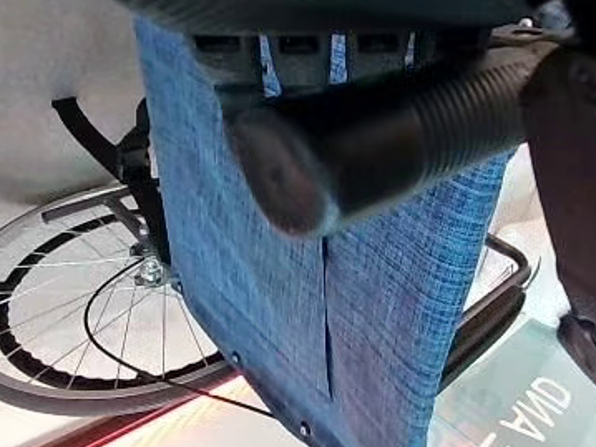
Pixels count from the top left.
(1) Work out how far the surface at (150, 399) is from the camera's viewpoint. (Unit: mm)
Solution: approx. 579 millimeters
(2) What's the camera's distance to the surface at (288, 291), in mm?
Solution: approx. 378 millimeters
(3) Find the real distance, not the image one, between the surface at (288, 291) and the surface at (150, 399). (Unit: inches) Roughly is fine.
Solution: approx. 11 inches
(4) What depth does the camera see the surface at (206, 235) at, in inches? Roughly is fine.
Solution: approx. 18 inches
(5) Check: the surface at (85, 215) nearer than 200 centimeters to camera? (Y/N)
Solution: Y
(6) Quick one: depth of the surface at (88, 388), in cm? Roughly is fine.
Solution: approx. 59 centimeters
